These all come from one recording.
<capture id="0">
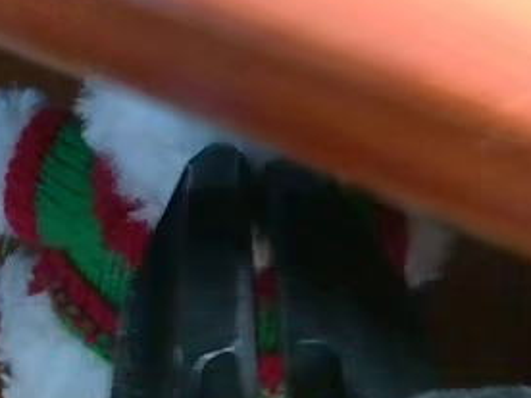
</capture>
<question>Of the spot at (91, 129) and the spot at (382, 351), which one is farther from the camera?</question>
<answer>The spot at (91, 129).</answer>
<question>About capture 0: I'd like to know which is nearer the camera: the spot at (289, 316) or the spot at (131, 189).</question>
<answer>The spot at (289, 316).</answer>
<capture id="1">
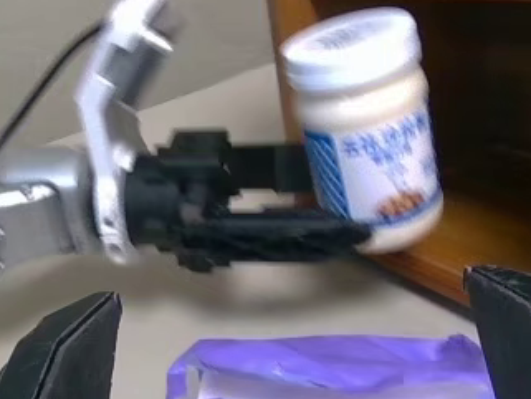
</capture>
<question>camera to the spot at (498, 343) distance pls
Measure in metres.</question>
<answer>0.099 m.</answer>
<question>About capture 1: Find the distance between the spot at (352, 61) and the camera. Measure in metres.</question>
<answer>0.277 m.</answer>
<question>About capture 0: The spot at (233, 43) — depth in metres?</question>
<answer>0.060 m.</answer>
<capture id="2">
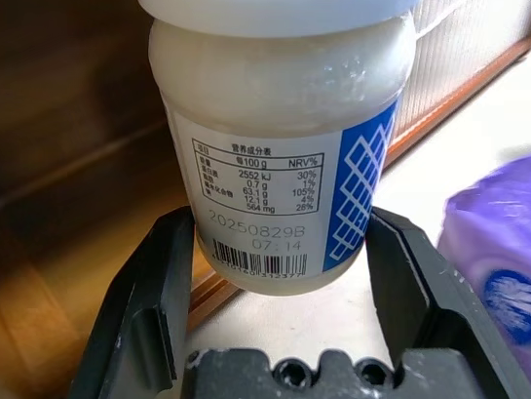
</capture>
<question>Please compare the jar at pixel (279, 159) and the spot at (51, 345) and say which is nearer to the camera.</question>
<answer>The jar at pixel (279, 159).</answer>
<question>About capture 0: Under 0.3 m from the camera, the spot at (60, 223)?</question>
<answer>Yes.</answer>
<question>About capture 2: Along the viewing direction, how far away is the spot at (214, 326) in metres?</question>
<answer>0.159 m.</answer>
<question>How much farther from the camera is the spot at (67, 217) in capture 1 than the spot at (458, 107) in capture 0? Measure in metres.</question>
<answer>0.251 m.</answer>
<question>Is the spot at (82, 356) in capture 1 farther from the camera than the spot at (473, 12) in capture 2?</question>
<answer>No.</answer>
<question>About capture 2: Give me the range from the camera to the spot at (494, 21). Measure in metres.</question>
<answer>0.293 m.</answer>
